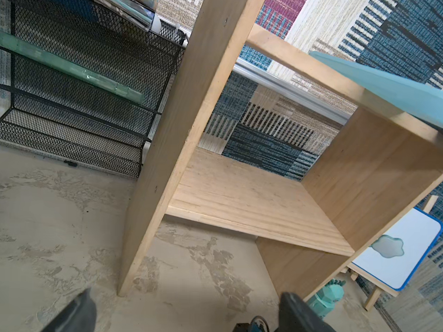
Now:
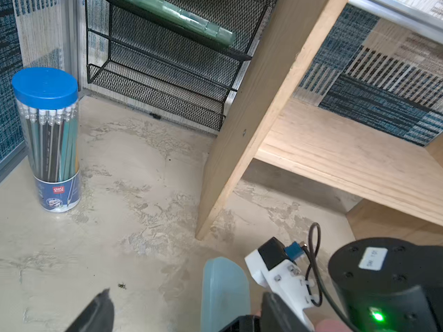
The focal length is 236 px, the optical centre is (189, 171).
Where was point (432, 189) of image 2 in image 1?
[306, 219]
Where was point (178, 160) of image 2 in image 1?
[96, 211]
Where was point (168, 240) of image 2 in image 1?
hidden
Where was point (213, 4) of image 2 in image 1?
[123, 62]
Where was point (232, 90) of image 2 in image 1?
[147, 140]
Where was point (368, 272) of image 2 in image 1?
moved
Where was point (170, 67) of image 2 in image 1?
[83, 116]
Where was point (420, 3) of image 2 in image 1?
[283, 75]
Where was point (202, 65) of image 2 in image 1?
[117, 115]
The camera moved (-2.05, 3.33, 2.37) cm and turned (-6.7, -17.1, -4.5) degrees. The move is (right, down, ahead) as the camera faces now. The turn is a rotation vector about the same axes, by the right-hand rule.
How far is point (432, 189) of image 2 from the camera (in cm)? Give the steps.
In image 1: (306, 219)
Lens distortion: small
Corrected for the turn = (306, 219) rotated by (6.7, 17.1, 4.5) degrees = (404, 212)
Shift in x = 404 - 432 = -28 px
Pixels from centre = 404 - 189 = 215 px
Depth = (focal length * move right - pixels from centre * move ahead) / shift = (236 * (-2.05) - 215 * 2.37) / (-28) = (-483.8 - 509.55) / (-28) = -993.35 / (-28) = 35.5 cm
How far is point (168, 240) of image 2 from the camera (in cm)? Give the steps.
In image 1: hidden, so can't triangulate
Depth by eye: about 41.3 cm
